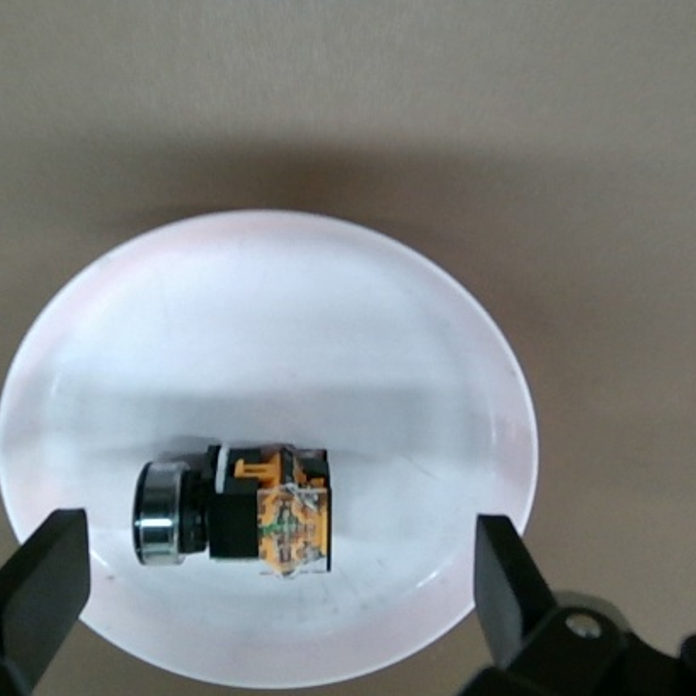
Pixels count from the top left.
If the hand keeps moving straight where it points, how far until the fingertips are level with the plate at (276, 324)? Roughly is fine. approximately 7 centimeters
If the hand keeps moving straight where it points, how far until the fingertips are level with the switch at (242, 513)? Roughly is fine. approximately 5 centimeters
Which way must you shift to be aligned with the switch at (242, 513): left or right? left
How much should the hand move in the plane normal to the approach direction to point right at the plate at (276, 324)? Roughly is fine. 1 centimeter to the left; 4 centimeters up
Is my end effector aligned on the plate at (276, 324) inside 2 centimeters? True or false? false
